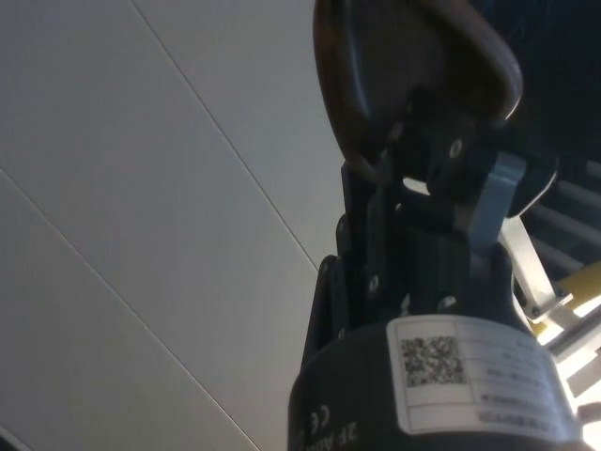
Pixel [40, 38] and pixel [139, 103]: distance?
[A] 204 millimetres
[B] 363 millimetres
Answer: A
So is pixel [245, 339] further from the camera than 1000 millimetres, would you say?
[A] No
[B] Yes
Answer: B
is the camera less than 1000 millimetres away from pixel [544, 287]
[A] Yes
[B] No
Answer: B
